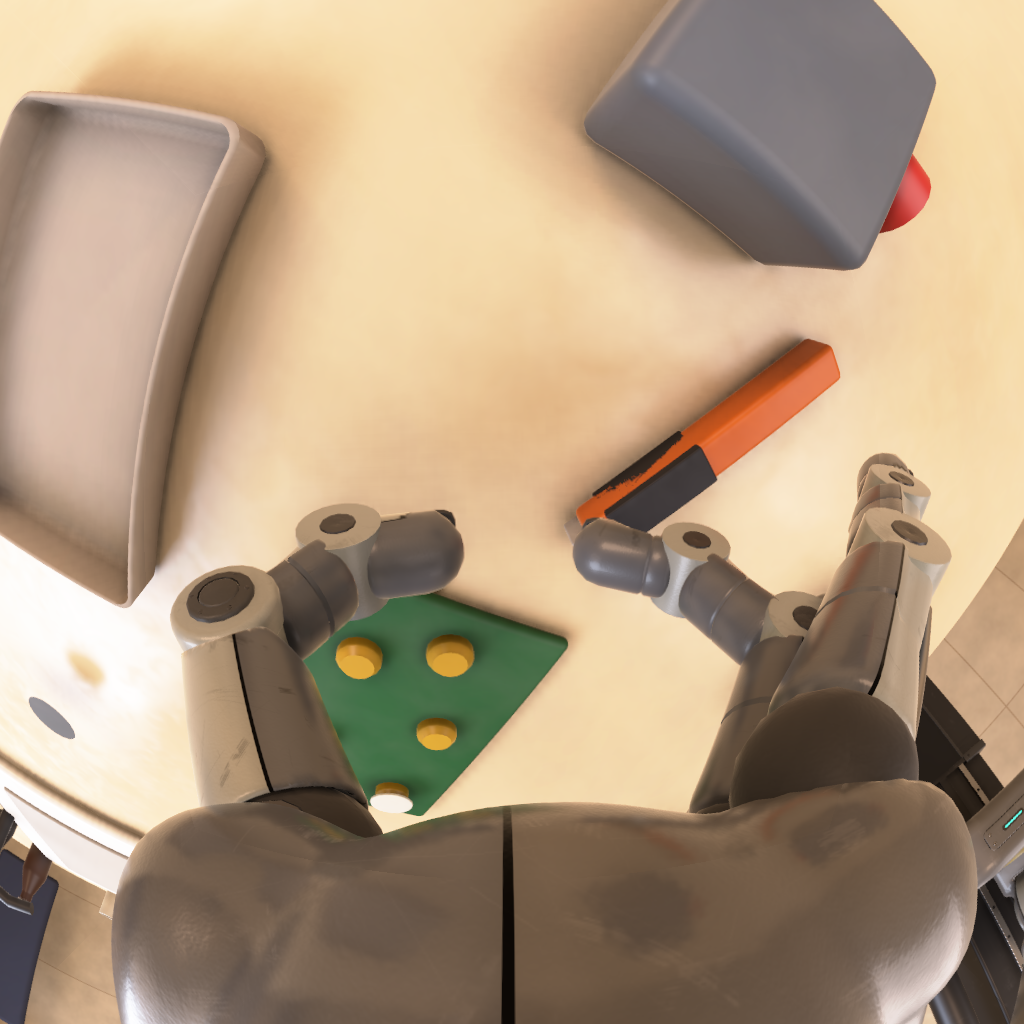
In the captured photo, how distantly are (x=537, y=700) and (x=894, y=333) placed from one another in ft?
0.90

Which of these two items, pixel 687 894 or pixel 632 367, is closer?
pixel 687 894

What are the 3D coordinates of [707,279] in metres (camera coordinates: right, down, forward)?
(0.074, -0.088, 0.153)

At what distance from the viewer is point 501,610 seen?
21.2cm

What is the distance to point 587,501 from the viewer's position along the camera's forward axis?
187 mm

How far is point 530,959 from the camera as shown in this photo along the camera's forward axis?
0.71 inches

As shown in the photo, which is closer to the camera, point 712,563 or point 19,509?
point 712,563

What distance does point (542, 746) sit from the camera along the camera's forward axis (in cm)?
26.9

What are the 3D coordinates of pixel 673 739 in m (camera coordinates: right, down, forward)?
(0.112, 0.158, 0.287)

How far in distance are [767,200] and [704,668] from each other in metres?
0.24

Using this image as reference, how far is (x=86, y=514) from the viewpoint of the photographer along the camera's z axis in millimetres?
160

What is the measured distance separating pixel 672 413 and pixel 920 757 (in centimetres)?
77.4

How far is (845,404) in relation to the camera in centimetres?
18.3

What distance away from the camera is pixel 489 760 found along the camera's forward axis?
0.27 metres

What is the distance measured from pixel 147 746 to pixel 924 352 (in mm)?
566

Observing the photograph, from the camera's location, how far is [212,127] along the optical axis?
0.302 feet

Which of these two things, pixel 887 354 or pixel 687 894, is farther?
pixel 887 354

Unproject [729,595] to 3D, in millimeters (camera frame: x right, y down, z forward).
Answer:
(56, 22, 111)

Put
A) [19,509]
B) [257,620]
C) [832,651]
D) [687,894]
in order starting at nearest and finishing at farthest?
[687,894] < [832,651] < [257,620] < [19,509]

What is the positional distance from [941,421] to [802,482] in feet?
0.40

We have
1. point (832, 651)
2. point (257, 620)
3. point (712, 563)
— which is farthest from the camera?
point (712, 563)

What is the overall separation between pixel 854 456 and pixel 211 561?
1.048 ft

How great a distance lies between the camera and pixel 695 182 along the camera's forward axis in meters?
0.11
